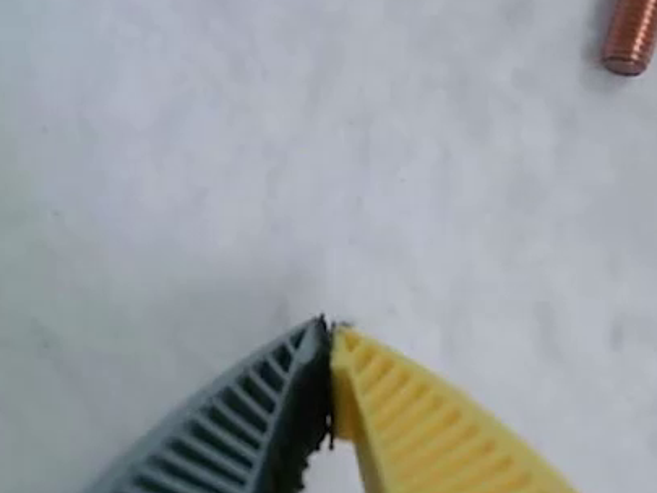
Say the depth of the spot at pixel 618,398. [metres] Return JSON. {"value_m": 0.138}
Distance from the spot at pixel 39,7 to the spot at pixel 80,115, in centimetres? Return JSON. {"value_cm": 2.6}
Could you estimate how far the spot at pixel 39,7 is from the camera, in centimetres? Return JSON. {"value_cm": 15.6}
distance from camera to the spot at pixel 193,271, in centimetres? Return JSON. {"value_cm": 14.7}
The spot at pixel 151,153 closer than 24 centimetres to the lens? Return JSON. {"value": true}
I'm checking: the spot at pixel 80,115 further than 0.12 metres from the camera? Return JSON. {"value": true}
